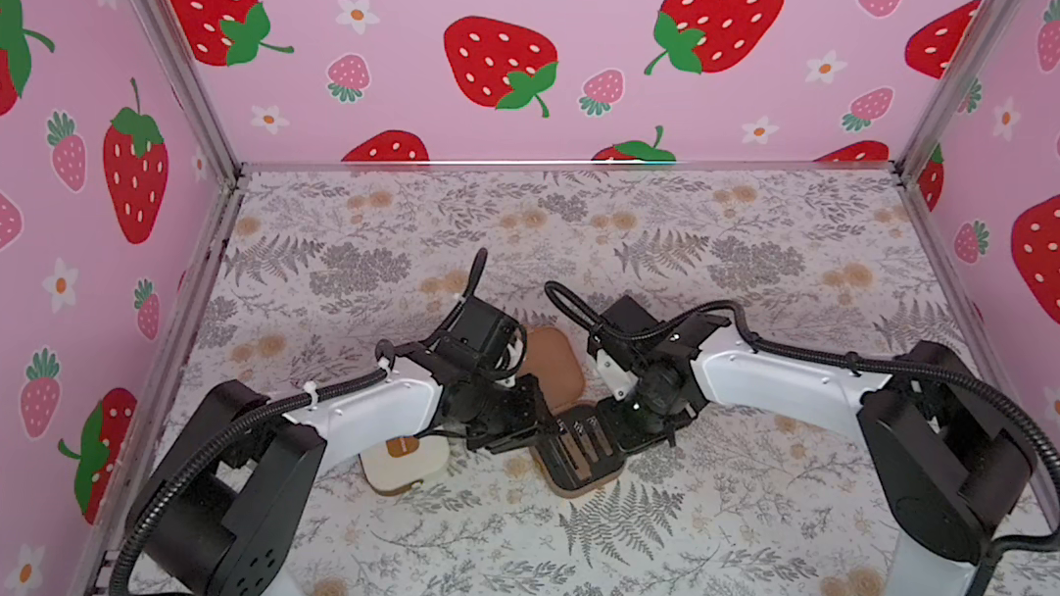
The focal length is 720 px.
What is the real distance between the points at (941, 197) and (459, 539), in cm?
94.2
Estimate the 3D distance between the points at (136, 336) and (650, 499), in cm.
73.3
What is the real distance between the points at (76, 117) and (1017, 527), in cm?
122.3
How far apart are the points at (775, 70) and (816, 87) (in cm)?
8.1
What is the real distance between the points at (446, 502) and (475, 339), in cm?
25.9
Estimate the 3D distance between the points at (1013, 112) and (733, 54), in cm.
39.7
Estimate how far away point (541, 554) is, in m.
0.836
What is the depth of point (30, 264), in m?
0.826
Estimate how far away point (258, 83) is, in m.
1.131
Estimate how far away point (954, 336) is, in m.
1.021
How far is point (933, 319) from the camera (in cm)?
104.0
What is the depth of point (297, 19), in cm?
105.4
